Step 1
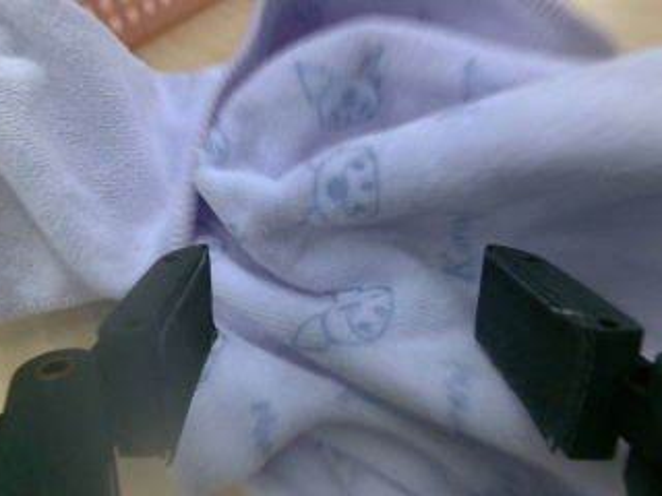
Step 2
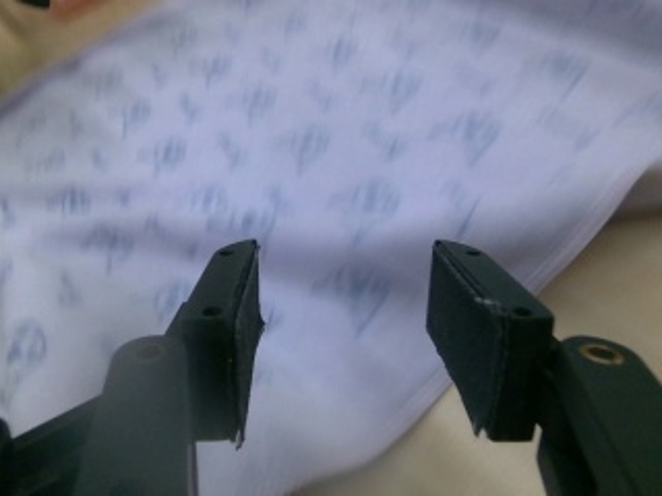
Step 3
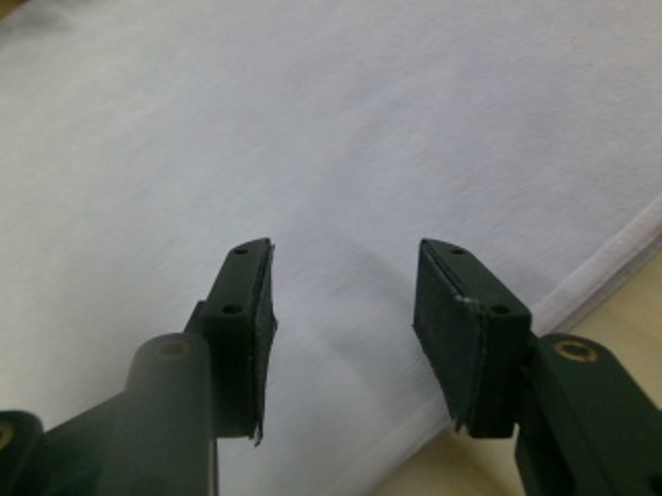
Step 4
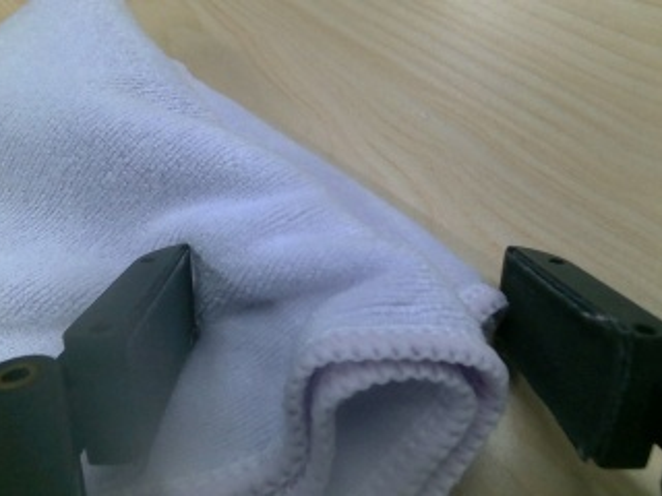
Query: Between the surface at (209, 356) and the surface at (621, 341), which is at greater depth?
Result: the surface at (209, 356)
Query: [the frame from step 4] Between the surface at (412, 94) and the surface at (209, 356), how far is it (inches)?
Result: 4.0 in
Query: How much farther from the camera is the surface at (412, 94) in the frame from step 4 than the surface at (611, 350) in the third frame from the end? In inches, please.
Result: 2.9 in
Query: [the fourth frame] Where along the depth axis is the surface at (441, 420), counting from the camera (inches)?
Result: 3.0 in
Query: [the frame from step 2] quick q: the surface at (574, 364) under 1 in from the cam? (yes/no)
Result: no
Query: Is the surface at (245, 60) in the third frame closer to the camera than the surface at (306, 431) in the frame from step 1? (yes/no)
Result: no
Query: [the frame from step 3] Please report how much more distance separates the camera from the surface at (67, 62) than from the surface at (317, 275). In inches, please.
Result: 4.2 in
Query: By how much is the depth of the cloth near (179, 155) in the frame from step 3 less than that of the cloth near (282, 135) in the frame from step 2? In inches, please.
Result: 1.3 in
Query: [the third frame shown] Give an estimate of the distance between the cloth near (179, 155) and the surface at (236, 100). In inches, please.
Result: 1.5 in
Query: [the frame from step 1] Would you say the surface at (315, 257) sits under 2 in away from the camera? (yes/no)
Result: no
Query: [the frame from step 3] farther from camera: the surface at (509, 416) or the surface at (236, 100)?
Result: the surface at (236, 100)
